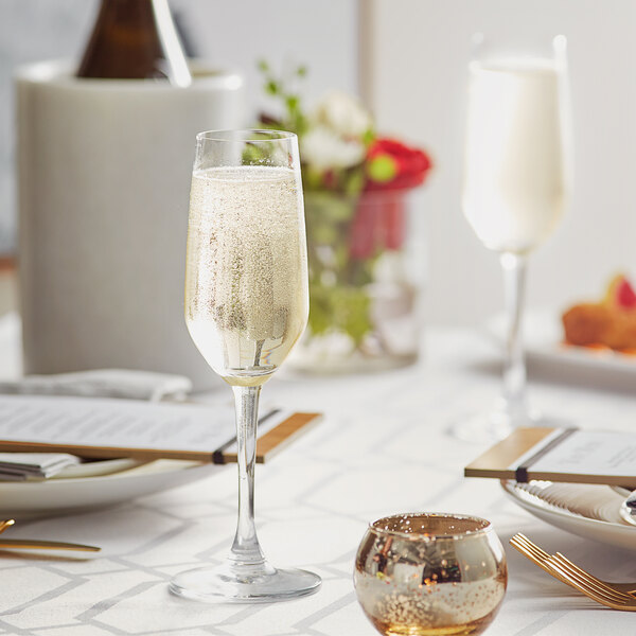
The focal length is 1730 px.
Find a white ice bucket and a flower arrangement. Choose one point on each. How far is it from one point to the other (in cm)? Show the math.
White ice bucket: pixel (111, 214), depth ≈ 112.9 cm
Flower arrangement: pixel (347, 202), depth ≈ 119.0 cm
Difference across the image ≈ 15.5 cm
Depth difference = 119.0 - 112.9 = 6.1 cm
Straight-line distance = √(difference across the image² + depth difference²) = √(15.5² + 6.1²) = 16.7 cm
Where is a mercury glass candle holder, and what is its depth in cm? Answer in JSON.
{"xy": [430, 575], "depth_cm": 70.0}
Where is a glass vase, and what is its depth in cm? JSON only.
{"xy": [361, 282], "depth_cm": 120.5}
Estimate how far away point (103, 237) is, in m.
1.132
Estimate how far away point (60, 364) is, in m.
1.147
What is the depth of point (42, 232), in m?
1.137
